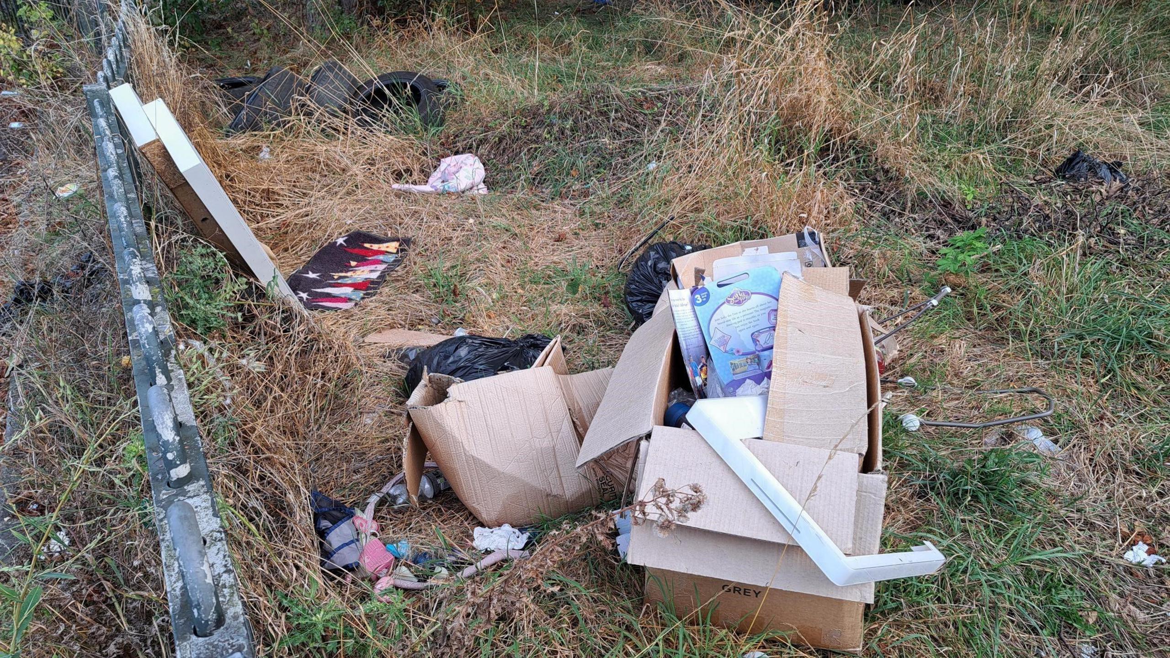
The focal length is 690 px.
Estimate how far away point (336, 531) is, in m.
2.090
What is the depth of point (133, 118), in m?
2.812
